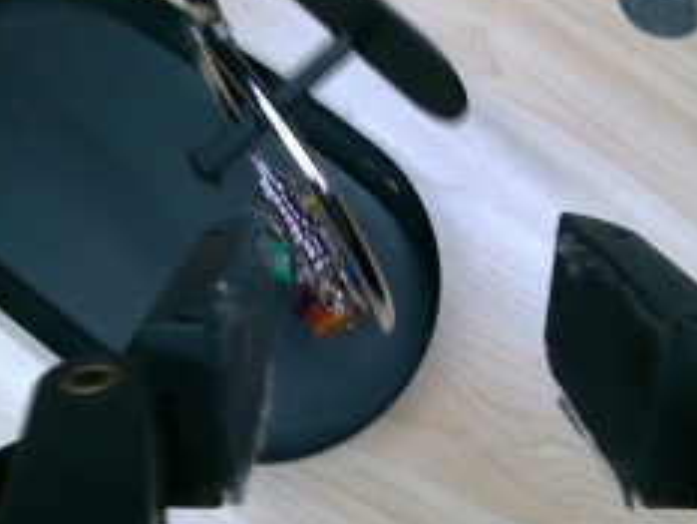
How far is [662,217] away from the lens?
12.19 inches

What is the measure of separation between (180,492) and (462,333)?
0.23 metres

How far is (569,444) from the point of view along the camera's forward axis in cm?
29.2

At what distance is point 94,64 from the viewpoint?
0.33 metres

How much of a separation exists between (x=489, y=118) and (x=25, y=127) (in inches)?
9.09

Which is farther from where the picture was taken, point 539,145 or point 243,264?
point 539,145

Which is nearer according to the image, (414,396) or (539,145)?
(414,396)

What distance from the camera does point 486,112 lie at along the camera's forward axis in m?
0.32

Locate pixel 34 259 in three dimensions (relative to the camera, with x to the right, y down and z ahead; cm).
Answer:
(-15.0, -0.2, 31.0)

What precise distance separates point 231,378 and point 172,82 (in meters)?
0.28

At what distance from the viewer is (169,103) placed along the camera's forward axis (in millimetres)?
322

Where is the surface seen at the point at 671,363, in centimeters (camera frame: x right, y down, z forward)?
(3.6, 1.1, 7.2)

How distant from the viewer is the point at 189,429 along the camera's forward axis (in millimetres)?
77

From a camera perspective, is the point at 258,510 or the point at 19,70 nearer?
the point at 258,510

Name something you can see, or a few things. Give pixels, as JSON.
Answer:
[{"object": "key ring", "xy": [303, 178]}]

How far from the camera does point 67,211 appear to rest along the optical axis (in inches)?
12.38

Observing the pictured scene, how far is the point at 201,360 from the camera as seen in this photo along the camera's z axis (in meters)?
0.07

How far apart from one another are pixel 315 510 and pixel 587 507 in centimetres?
12.0
